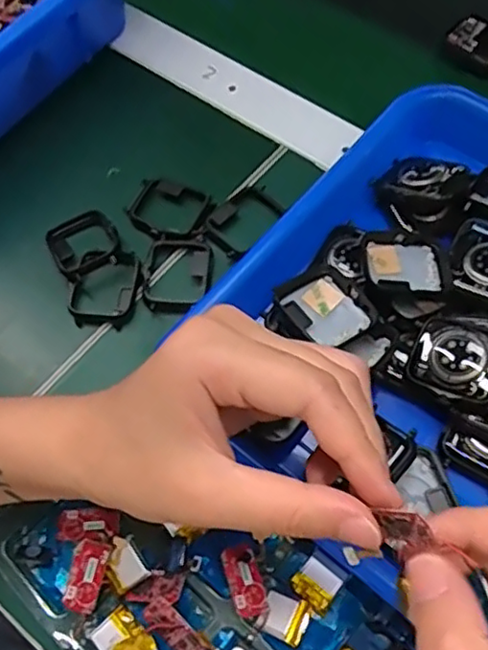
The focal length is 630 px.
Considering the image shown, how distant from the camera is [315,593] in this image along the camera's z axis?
0.269m

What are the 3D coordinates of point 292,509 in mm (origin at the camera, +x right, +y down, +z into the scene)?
(15, 55, 188)

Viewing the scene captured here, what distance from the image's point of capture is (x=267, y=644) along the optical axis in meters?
0.262

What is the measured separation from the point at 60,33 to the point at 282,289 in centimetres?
22.9

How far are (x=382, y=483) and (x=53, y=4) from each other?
34.1 cm

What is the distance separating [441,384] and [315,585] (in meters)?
0.103

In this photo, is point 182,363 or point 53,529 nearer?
point 182,363

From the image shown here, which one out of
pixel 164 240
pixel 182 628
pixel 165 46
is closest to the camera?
pixel 182 628

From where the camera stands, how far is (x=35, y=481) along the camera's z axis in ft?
0.777

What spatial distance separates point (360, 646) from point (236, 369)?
0.495ft

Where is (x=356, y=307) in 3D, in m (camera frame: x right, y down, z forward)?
(0.052, -0.008, 0.296)

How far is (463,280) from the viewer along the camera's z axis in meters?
0.308

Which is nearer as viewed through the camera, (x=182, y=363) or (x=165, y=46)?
(x=182, y=363)

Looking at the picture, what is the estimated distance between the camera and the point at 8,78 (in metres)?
0.380

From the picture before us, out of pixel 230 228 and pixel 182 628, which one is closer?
pixel 182 628

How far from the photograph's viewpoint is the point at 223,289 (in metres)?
0.309

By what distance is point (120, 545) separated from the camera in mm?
272

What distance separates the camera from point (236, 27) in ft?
1.754

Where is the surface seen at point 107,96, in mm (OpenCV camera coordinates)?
(-98, -164, 459)

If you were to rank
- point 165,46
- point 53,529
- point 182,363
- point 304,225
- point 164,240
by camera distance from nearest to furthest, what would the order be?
point 182,363 < point 53,529 < point 304,225 < point 164,240 < point 165,46

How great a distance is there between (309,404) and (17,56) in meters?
0.305

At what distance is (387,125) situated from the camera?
1.145 feet

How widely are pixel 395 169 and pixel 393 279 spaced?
75 millimetres
